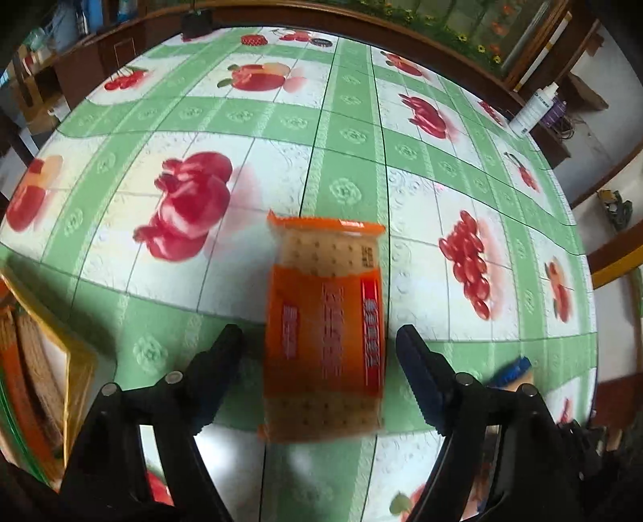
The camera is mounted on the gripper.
the spot at [431, 332] to the green fruit-print tablecloth @ [345, 193] straight line (m) = 0.107
depth at the green fruit-print tablecloth @ [345, 193] (m) = 0.163
the spot at [332, 155]-the spot at [515, 196] closer to camera = spot at [332, 155]
the spot at [187, 174] depth from viewpoint (m) = 0.144
